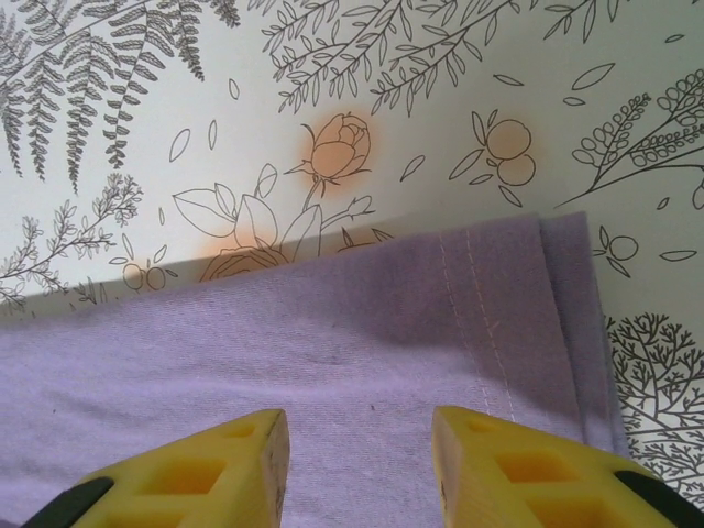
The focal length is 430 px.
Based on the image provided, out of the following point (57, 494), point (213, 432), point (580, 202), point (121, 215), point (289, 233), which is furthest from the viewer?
point (57, 494)

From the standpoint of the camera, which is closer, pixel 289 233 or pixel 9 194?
pixel 289 233

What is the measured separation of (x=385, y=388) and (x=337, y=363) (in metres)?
0.016

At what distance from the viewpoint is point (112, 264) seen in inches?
6.08

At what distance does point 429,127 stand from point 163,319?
4.06 inches

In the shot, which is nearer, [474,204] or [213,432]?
[213,432]

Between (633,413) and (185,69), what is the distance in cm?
15.8

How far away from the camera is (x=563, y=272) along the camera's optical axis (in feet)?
0.333

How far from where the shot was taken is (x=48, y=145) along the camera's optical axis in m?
0.159

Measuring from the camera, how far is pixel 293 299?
0.125 meters

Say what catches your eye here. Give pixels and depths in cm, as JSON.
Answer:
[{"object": "stitched hem", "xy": [473, 318], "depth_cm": 10.9}]

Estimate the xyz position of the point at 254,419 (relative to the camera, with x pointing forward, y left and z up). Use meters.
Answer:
(0.083, 0.020, -0.030)

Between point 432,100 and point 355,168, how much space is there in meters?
0.027

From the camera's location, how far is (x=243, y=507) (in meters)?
0.061

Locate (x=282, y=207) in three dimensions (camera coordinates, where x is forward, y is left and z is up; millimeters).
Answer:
(128, 22, 17)

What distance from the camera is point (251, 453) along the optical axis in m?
0.070

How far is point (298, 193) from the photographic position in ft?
0.413

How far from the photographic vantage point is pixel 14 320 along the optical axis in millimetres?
176
